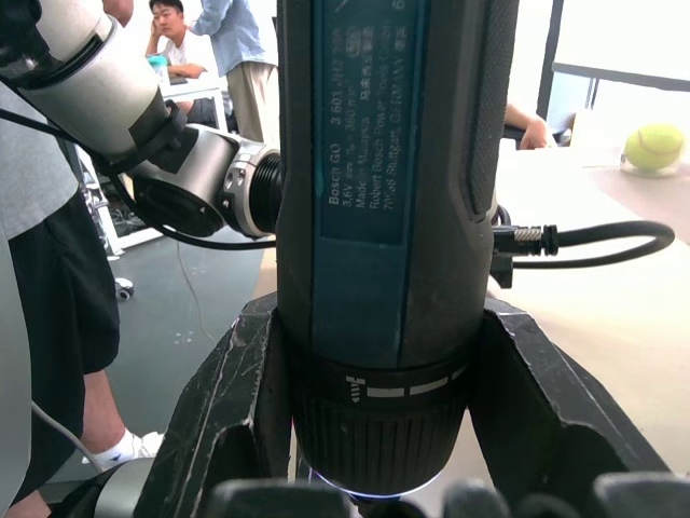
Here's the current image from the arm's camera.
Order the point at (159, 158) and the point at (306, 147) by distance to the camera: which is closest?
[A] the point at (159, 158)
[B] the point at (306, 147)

[B]

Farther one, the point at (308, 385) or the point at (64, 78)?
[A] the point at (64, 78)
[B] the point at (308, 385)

[A]

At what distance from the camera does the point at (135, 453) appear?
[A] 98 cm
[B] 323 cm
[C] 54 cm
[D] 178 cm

[A]

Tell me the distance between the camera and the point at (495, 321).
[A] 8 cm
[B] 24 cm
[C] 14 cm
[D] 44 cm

[A]

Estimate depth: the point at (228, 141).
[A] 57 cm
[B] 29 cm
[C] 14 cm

[B]

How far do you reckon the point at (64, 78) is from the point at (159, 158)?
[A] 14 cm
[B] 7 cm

[B]

